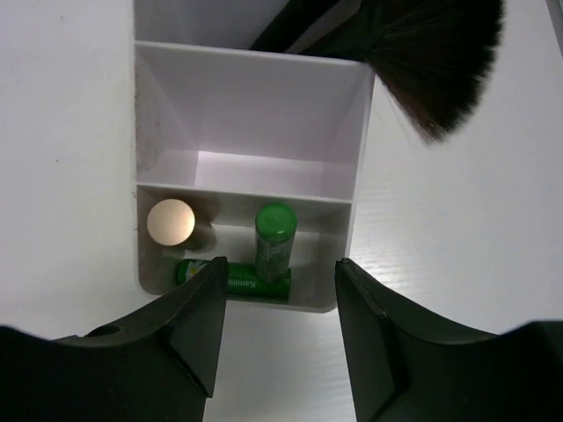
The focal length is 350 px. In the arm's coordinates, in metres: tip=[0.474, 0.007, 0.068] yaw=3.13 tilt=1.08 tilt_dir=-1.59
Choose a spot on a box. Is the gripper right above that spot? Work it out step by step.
Box: pixel (243, 131)
Going straight down, the gripper lands at: (280, 269)
Gap right in the picture: about -0.022 m
Gap up in the picture: about 0.080 m
Picture right, in the arm's axes = (cos(yaw), sin(yaw)) = (cos(3.13), sin(3.13)) = (-1.000, 0.012)
Picture up, in the arm's axes = (-sin(yaw), cos(yaw)) = (-0.012, -1.000)
Move = gap right * picture right + gap up * picture up = -0.022 * (-1.000, 0.012) + 0.080 * (-0.012, -1.000) = (0.021, -0.080) m
Target = tip + move = (0.474, 0.007) + (0.021, -0.080) = (0.495, -0.073) m
Length of the move = sqrt(0.021^2 + (-0.080)^2) = 0.083 m
Lined up (within 0.02 m)? 0.083 >= 0.02, so no
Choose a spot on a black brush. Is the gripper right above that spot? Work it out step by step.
Black brush: pixel (428, 48)
Going straight down, the gripper lands at: (280, 269)
Gap right in the picture: about 0.046 m
Gap up in the picture: about 0.064 m
Picture right, in the arm's axes = (cos(yaw), sin(yaw)) = (cos(3.13), sin(3.13)) = (-1.000, 0.012)
Picture up, in the arm's axes = (-sin(yaw), cos(yaw)) = (-0.012, -1.000)
Move = gap right * picture right + gap up * picture up = 0.046 * (-1.000, 0.012) + 0.064 * (-0.012, -1.000) = (-0.047, -0.063) m
Target = tip + move = (0.474, 0.007) + (-0.047, -0.063) = (0.427, -0.056) m
Length of the move = sqrt((-0.047)^2 + (-0.063)^2) = 0.079 m
Lined up (within 0.02 m)? 0.079 >= 0.02, so no
